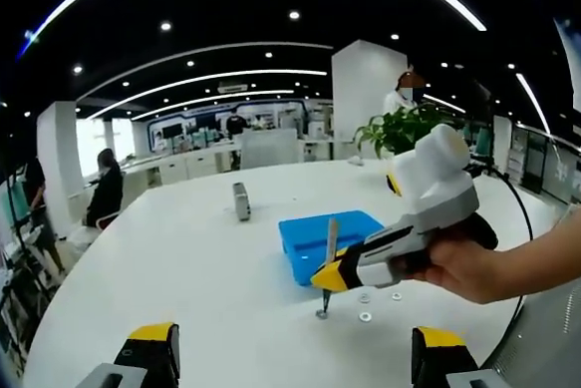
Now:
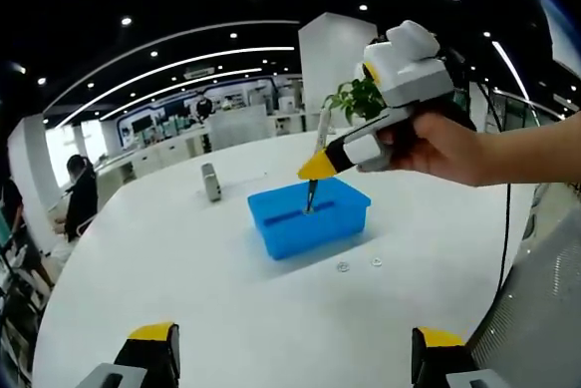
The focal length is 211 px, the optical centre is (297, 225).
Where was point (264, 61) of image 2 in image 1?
[297, 83]
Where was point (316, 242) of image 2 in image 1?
hidden
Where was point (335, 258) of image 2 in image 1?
[358, 290]
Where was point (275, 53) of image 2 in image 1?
[308, 77]
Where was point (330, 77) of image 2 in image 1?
[359, 105]
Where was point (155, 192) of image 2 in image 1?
[183, 201]
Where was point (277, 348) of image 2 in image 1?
[295, 368]
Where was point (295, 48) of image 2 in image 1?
[327, 73]
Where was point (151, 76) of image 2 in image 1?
[186, 85]
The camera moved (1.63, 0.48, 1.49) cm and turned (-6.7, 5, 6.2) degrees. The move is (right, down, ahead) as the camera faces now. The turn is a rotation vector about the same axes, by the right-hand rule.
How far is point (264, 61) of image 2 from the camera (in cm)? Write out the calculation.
Match in image 1: (297, 83)
Lens distortion: too large to triangulate
Estimated depth ≈ 396.6 cm
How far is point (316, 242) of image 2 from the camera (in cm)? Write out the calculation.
Match in image 1: hidden, so can't triangulate
Estimated depth ≈ 30.3 cm
